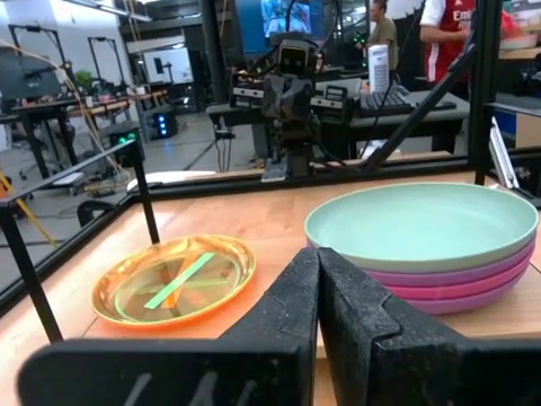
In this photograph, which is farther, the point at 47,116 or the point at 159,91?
the point at 159,91

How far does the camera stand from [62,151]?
3856 mm

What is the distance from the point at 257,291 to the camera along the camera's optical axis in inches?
13.82

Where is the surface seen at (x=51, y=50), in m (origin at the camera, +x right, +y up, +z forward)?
(-2.403, 1.677, 4.095)

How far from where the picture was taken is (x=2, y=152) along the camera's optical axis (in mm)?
4285

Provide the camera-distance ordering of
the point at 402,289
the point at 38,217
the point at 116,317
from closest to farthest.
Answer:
the point at 402,289, the point at 116,317, the point at 38,217

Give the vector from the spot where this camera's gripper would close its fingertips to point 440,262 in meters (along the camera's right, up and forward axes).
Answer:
(0.100, -0.020, 0.132)

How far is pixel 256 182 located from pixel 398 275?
0.533 meters

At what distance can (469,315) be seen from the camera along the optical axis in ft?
0.902

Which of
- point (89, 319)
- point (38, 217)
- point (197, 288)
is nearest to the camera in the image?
point (197, 288)

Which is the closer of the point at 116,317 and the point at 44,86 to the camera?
the point at 116,317

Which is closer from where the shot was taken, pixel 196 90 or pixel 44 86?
pixel 44 86

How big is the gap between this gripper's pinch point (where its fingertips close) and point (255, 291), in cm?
25.3

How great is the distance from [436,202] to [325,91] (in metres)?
0.276

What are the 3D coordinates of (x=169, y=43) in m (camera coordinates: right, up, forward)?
(-1.201, 1.905, 4.418)

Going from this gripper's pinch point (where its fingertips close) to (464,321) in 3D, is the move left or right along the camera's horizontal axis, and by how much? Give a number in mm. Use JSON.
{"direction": "right", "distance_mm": 133}

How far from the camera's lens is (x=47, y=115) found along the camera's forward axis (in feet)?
12.054

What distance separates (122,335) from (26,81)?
4.176 meters

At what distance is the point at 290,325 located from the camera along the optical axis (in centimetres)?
6.2

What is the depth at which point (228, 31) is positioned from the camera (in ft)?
3.364

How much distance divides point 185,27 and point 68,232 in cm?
273.5

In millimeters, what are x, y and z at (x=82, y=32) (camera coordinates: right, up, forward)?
(-2154, 1963, 4278)

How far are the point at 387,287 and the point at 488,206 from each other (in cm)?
16.1

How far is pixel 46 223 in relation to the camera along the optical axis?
129.14 inches

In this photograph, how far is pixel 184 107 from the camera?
461.3 centimetres

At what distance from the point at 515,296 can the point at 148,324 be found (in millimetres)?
301

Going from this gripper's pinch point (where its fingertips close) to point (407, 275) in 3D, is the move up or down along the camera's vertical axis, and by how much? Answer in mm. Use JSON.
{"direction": "down", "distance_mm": 31}
